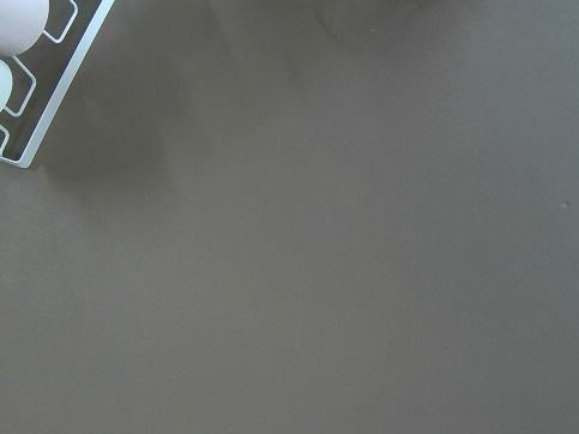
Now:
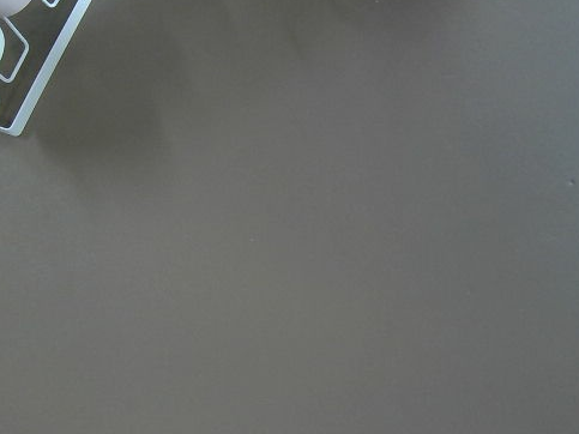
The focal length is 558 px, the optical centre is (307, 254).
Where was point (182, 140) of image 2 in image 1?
[185, 170]
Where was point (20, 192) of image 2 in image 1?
[30, 222]
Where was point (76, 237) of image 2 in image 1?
[83, 266]
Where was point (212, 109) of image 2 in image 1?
[214, 139]
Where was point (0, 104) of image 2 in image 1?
[9, 138]
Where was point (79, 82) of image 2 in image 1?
[85, 114]
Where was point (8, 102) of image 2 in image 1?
[18, 135]
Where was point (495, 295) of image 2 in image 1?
[493, 317]
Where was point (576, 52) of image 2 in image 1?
[567, 76]
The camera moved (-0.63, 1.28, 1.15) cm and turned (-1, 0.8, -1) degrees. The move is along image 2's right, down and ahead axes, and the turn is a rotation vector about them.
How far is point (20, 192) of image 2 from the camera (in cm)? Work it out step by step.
Match in image 1: (30, 222)
Lens distortion: small
Without the rotation = (30, 222) rotated by (1, -0.8, 1) degrees = (21, 207)
Shift in y = 207 - 192 = 15 px
Pixels from centre = 207 - 254 = -47 px
Depth = (focal length * move down - pixels from centre * move ahead) / shift = (558 * 1.28 - (-47) * 1.15) / 15 = (714.24 - (-54.05)) / 15 = 768.29 / 15 = 51.2 cm
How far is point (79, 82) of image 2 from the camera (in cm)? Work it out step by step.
Match in image 1: (85, 114)
Lens distortion: small
Without the rotation = (85, 114) rotated by (1, -0.8, 1) degrees = (77, 99)
Shift in y = 99 - 82 = 17 px
Pixels from centre = 99 - 254 = -155 px
Depth = (focal length * move down - pixels from centre * move ahead) / shift = (558 * 1.28 - (-155) * 1.15) / 17 = (714.24 - (-178.25)) / 17 = 892.49 / 17 = 52.5 cm
